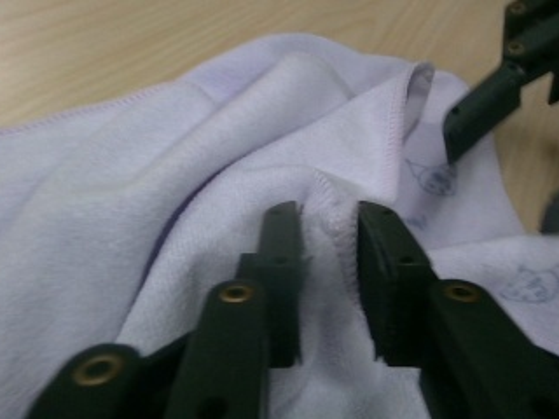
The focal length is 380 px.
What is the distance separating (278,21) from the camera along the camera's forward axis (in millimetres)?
257

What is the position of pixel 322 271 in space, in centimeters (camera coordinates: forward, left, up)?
(9.8, -1.1, -1.6)

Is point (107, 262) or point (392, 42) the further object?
point (392, 42)

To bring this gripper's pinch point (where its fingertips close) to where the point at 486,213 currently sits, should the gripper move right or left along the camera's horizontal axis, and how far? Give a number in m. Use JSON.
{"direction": "right", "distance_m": 0.099}

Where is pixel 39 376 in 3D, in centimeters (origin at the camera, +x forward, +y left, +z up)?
(9.5, 6.0, -4.2)

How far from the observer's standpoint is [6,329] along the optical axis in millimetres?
94

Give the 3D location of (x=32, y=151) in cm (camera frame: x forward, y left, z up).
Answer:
(15.9, 10.3, 2.4)

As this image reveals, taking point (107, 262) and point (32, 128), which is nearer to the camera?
point (107, 262)

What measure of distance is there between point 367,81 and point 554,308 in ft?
0.51

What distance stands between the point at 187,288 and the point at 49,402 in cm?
4.5

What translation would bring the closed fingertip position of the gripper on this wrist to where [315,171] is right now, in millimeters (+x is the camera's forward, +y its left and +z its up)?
(2, 3, 18)

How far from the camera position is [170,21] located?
229 millimetres

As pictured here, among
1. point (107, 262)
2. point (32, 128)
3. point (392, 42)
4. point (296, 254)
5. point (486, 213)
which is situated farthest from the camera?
point (392, 42)

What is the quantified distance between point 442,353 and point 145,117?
149 millimetres

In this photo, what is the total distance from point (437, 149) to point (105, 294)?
0.622 feet

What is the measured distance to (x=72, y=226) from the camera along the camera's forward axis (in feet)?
0.34

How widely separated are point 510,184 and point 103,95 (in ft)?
0.76

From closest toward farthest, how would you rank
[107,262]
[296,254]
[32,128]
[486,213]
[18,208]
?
[296,254]
[107,262]
[18,208]
[32,128]
[486,213]

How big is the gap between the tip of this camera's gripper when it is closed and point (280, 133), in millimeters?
63

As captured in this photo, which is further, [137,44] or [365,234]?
[137,44]

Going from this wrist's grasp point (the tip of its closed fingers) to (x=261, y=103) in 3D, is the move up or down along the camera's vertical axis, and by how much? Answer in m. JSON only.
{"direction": "up", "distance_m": 0.049}

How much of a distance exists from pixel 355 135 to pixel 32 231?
11.7cm

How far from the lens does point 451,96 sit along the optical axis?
0.25m

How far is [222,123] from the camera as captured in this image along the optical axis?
139mm

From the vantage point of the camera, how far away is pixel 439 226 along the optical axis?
19.0cm

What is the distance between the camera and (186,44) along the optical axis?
22.1 cm

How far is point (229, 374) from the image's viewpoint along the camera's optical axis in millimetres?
52
